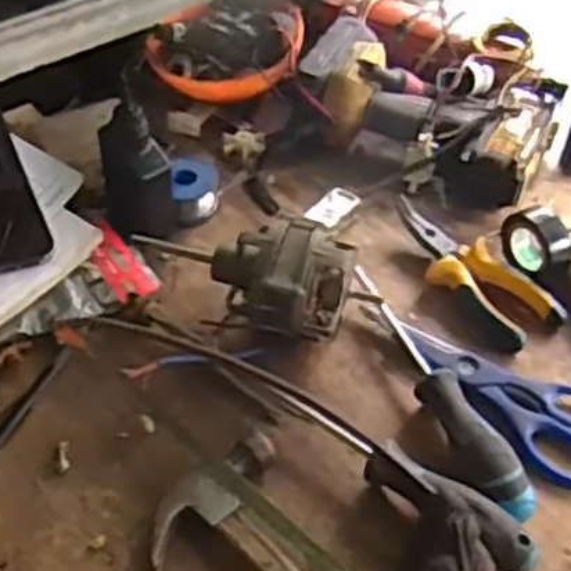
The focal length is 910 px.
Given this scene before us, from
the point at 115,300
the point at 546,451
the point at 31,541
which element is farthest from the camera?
the point at 115,300

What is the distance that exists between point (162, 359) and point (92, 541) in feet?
0.448

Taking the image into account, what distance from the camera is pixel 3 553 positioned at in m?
0.544

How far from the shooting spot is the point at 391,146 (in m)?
0.847

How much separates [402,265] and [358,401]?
0.144 metres

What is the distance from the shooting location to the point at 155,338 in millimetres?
683

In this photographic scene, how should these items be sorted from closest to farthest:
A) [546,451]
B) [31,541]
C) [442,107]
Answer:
[31,541], [546,451], [442,107]

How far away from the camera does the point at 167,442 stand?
23.42 inches

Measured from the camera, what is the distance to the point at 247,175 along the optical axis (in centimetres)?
81.0

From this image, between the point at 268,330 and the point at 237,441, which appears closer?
the point at 237,441

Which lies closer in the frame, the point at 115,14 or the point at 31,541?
the point at 31,541

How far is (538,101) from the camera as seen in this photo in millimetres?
804

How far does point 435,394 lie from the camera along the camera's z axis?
2.015 feet

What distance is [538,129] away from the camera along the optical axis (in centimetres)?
77.7

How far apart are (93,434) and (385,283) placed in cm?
26.1

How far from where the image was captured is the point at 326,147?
845mm

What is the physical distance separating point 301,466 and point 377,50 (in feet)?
1.340

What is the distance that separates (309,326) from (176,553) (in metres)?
0.190

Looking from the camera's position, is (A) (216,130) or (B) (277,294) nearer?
(B) (277,294)

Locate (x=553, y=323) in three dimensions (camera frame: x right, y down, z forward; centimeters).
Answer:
(19.9, 2.9, 69.6)

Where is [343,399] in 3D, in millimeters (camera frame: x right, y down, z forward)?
(40, 81, 645)

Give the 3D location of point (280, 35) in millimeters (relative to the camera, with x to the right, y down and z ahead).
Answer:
(-5, -223, 826)

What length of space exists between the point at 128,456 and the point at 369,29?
47.6 centimetres
